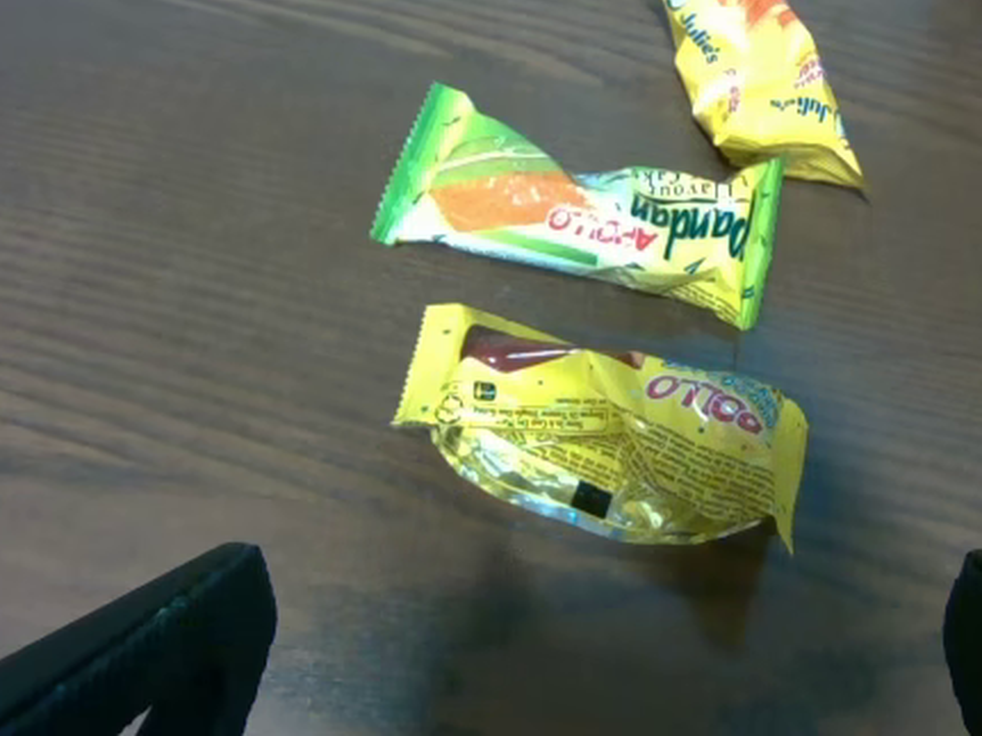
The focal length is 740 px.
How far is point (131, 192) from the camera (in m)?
0.240
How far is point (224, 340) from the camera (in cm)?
21.5
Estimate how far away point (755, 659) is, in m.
0.183
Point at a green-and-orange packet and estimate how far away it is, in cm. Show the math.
Location: (657, 231)
Edge pixels: (398, 157), (771, 247)
Size in the image = sqrt((771 - 398)^2 + (247 - 157)^2) = 384 px
Real size ≈ 12.0 cm
Depth = focal length * real size / size in the image = 740 * 12.0 / 384 = 23.1 cm
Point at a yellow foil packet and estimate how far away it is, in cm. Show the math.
Location: (641, 447)
Edge pixels: (404, 389), (798, 487)
Size in the image = sqrt((798 - 404)^2 + (487 - 389)^2) = 406 px
Real size ≈ 10.3 cm
Depth = focal length * real size / size in the image = 740 * 10.3 / 406 = 18.8 cm
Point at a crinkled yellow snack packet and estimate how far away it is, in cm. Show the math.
Location: (764, 105)
Edge pixels: (689, 95), (817, 48)
Size in the image = sqrt((817 - 689)^2 + (95 - 48)^2) = 136 px
Real size ≈ 4.8 cm
Depth = focal length * real size / size in the image = 740 * 4.8 / 136 = 26.1 cm
